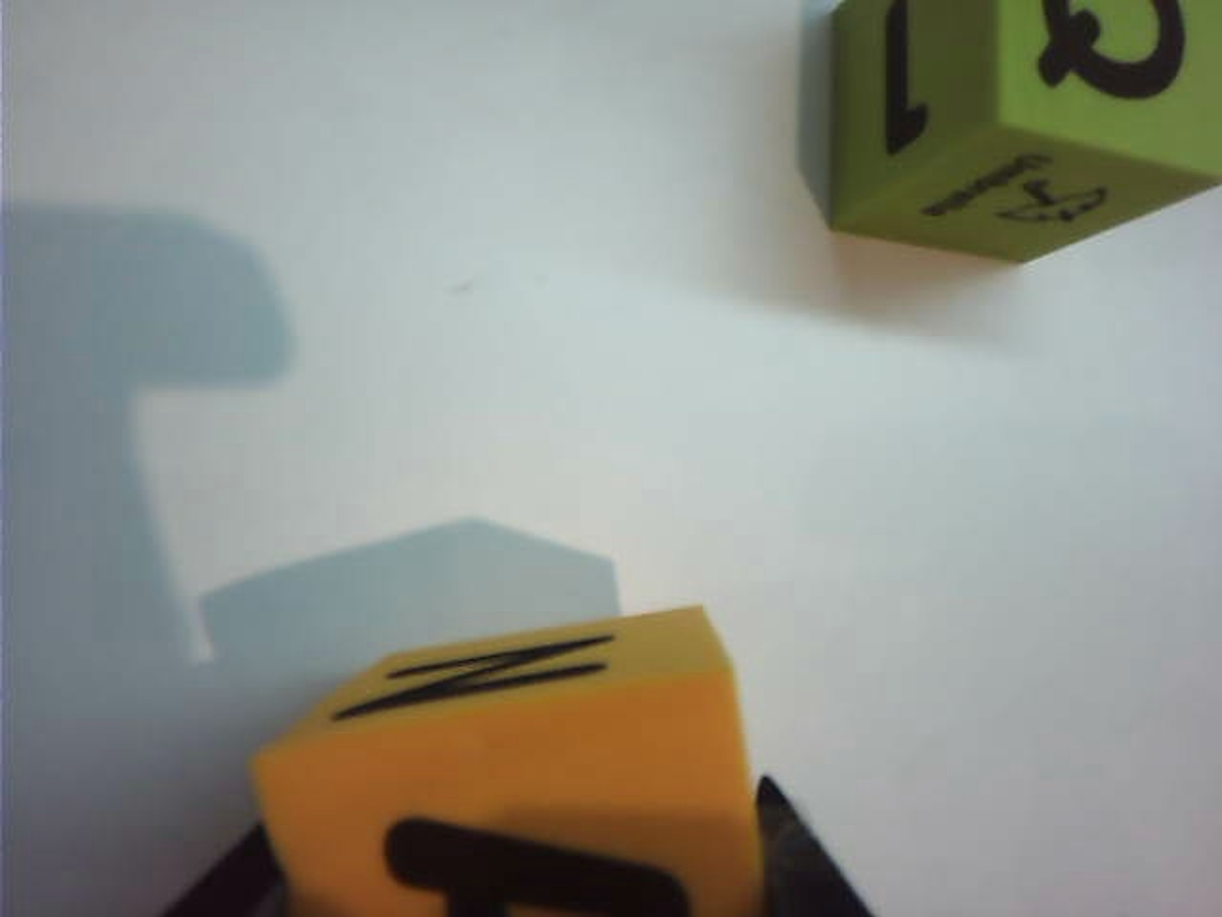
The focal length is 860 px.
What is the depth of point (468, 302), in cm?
15.9
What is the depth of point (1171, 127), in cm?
15.0
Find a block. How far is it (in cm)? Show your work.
Position in the image: (558, 768)
Edges: (265, 824), (744, 759)
Size in the image = √((744 - 265)² + (824 - 759)²) = 483 px
True size ≈ 4.6 cm
Depth = focal length × true size / size in the image = 860 × 4.6 / 483 = 8.2 cm
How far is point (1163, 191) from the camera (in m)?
0.160
